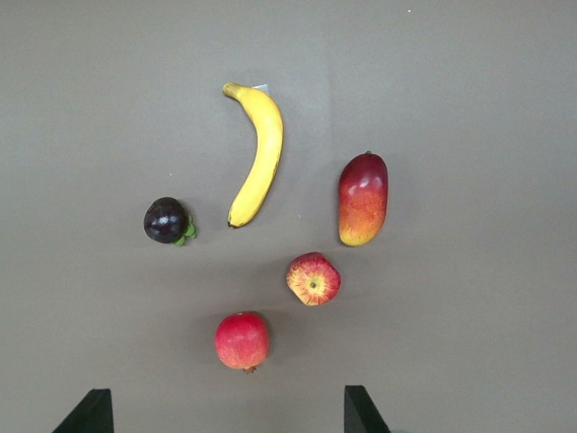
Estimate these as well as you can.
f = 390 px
If a sheet slid horizontally across the camera's lens and covered the red-and-yellow mango-like fruit @ (364,176) before the dark round fruit @ (167,217), which side did it come in from, right or left?
right
If y counts upward from the bottom of the image, does min(y of the banana, y of the apple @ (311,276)) equal the y of the banana?
no
If you stuck a marker halfway between the red-and-yellow mango-like fruit @ (364,176) and the banana, which side of the marker would the banana be on, right or left?
left
If the camera image were flipped horizontally, on which side of the dark round fruit @ (167,217) would the banana appear, left or right?
left
